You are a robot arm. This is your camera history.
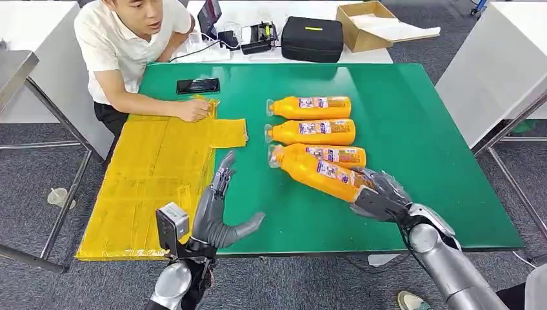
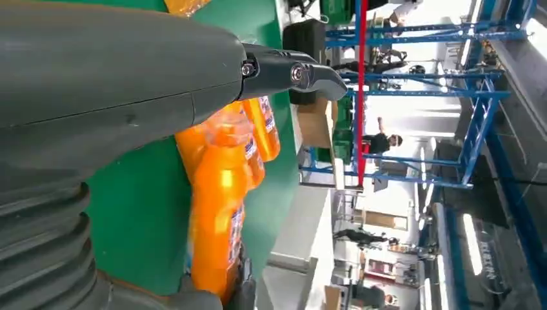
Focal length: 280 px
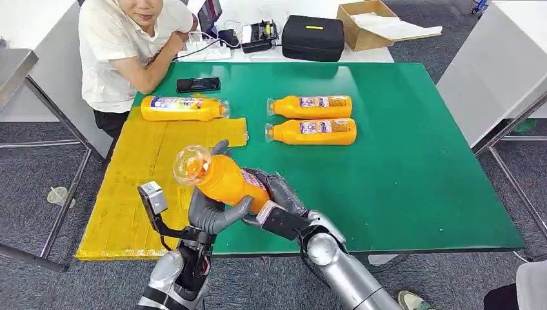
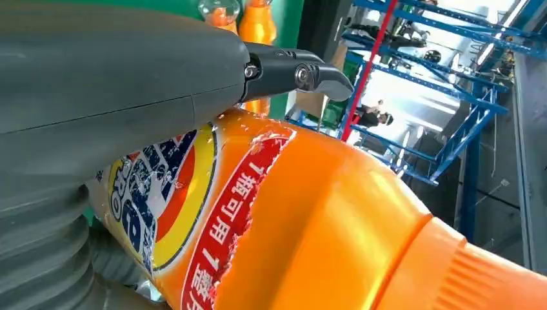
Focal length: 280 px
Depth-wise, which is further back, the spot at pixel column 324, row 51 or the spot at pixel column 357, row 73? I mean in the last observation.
spot at pixel column 357, row 73
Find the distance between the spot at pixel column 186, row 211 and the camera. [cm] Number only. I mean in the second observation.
48.8
